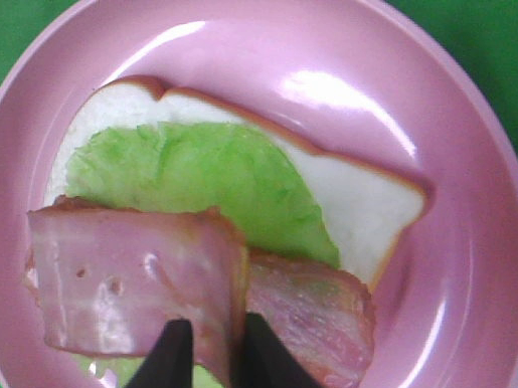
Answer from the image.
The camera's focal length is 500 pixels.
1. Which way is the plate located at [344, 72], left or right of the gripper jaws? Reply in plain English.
Confirmed: right.
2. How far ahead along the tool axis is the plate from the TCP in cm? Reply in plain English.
7.8 centimeters.
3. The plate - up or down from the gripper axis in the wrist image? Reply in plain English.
Up in the wrist-cam view.
